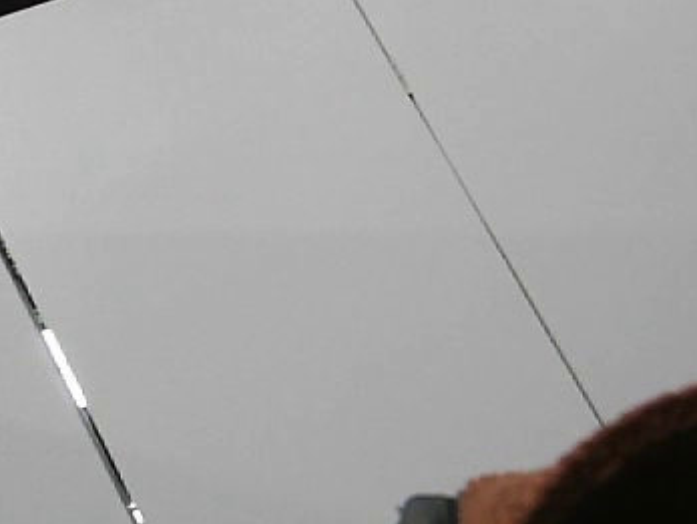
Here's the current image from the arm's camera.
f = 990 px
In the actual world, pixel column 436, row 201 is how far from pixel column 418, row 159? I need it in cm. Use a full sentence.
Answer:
The segment joining pixel column 436, row 201 and pixel column 418, row 159 has a length of 4.6 centimeters.
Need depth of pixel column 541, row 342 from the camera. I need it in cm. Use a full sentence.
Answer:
The camera is separated from pixel column 541, row 342 by 88.2 centimeters.
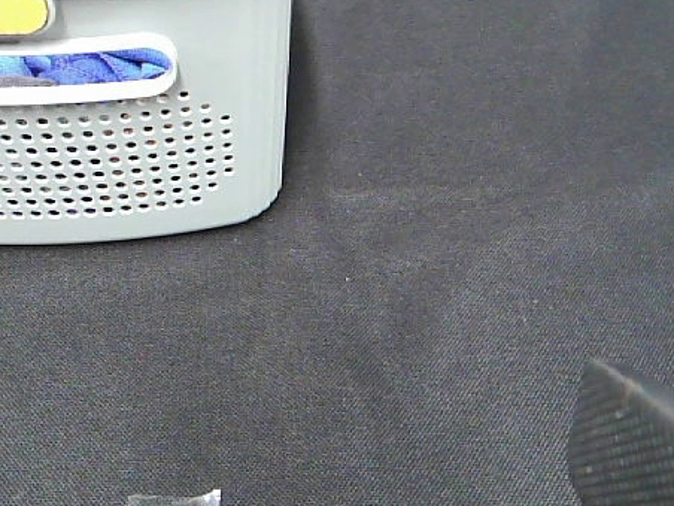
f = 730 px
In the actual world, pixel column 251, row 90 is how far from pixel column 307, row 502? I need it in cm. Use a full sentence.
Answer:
The segment joining pixel column 251, row 90 and pixel column 307, row 502 has a length of 20.3 centimeters.
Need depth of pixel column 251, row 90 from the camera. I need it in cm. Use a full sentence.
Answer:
The camera is separated from pixel column 251, row 90 by 37.2 centimeters.
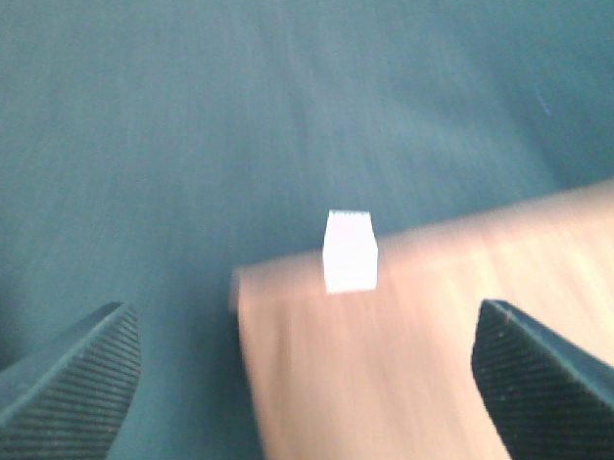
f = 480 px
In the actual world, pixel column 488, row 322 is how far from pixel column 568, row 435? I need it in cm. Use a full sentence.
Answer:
The segment joining pixel column 488, row 322 and pixel column 568, row 435 has a length of 3.2 centimeters.
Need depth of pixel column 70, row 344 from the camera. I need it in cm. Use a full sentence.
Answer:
The camera is separated from pixel column 70, row 344 by 9.4 centimeters.
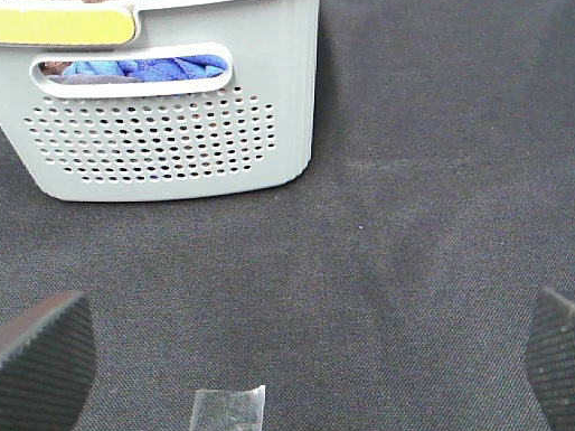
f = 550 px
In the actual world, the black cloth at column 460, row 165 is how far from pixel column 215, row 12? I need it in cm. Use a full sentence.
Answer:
The segment joining the black cloth at column 460, row 165 and pixel column 215, row 12 has a length of 25.6 centimeters.
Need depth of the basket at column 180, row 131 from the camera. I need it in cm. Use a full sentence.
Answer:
The camera is separated from the basket at column 180, row 131 by 39.5 centimeters.
